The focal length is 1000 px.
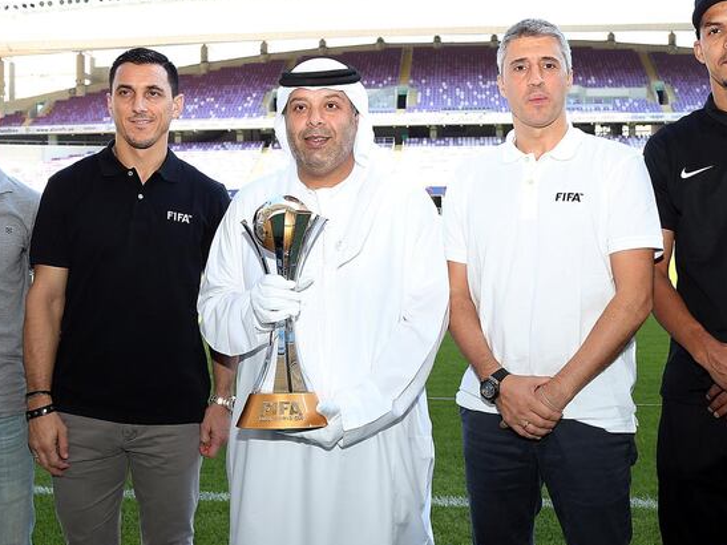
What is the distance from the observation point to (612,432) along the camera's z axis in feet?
10.1

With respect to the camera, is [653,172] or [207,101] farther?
[207,101]

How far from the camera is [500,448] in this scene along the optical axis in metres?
3.16

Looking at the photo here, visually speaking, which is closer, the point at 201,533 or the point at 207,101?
the point at 201,533

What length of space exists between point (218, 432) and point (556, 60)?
1.71 m

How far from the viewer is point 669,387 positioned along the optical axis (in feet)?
10.7

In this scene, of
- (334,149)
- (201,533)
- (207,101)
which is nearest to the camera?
(334,149)

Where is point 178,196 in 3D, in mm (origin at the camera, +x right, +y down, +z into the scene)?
(-652, -270, 3525)

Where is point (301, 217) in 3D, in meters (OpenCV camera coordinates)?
(-0.17, -0.15, 2.74)

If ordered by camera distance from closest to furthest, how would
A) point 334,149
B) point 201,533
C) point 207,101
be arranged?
point 334,149 → point 201,533 → point 207,101

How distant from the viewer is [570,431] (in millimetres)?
3083

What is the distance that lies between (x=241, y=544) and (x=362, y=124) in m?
1.38

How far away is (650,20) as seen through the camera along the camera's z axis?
38.8 metres

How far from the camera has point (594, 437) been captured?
3073 mm

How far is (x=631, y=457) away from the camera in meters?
3.14

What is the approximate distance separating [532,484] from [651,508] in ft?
9.07

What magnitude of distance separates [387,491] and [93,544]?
3.61 feet

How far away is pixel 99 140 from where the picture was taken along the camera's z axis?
46820mm

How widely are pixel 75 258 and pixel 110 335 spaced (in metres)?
0.30

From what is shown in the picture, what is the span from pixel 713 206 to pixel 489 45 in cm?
4560

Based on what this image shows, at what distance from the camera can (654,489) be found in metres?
6.04

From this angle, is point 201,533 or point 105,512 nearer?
point 105,512

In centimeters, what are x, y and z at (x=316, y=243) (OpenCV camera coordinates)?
(-15, -9, 311)
